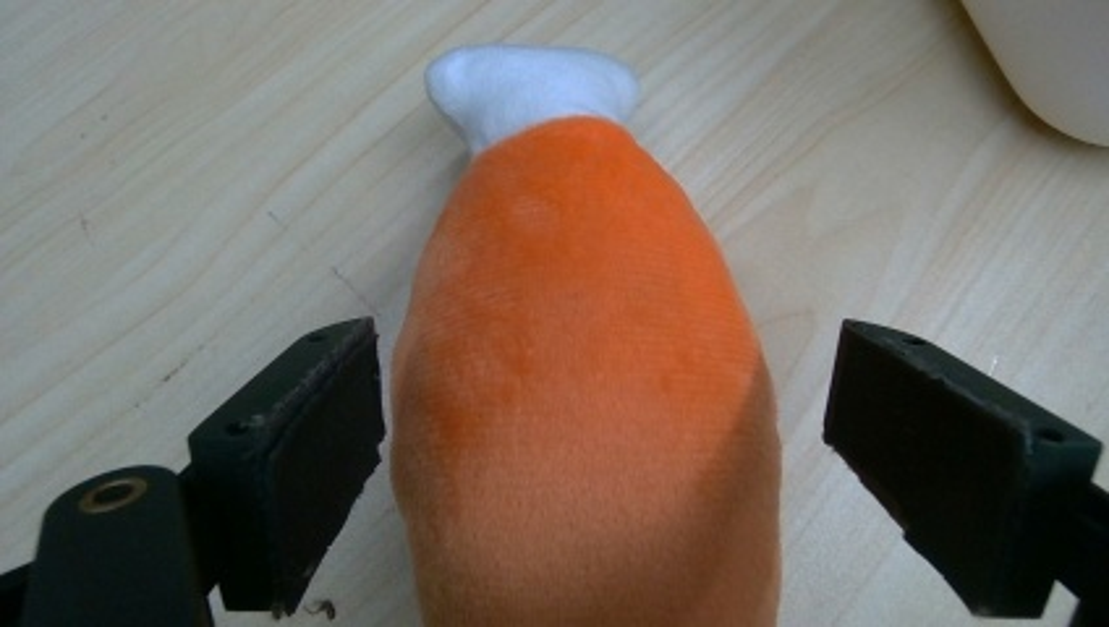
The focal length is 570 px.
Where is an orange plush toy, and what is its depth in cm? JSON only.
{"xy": [584, 364], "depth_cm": 9.3}
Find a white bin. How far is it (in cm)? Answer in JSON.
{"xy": [1044, 66], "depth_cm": 14.8}
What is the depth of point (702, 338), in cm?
9.8
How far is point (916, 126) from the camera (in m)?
0.164
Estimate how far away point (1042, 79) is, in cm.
15.0
